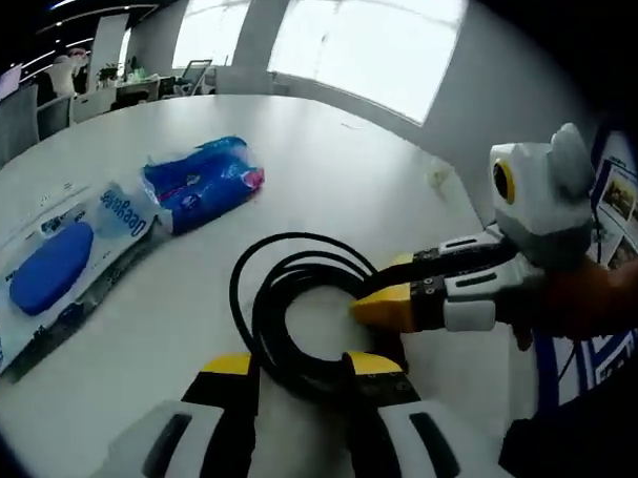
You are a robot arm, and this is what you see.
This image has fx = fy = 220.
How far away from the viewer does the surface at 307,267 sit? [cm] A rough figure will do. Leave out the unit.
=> 18
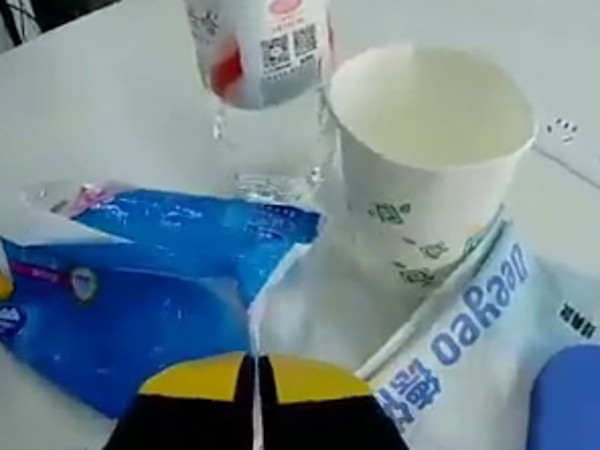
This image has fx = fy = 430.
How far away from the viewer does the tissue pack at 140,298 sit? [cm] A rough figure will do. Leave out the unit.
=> 16
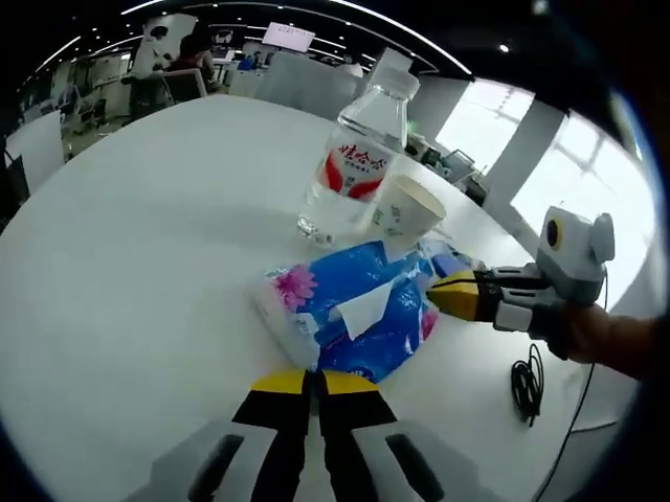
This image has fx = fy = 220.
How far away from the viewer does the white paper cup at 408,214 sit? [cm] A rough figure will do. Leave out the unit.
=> 21
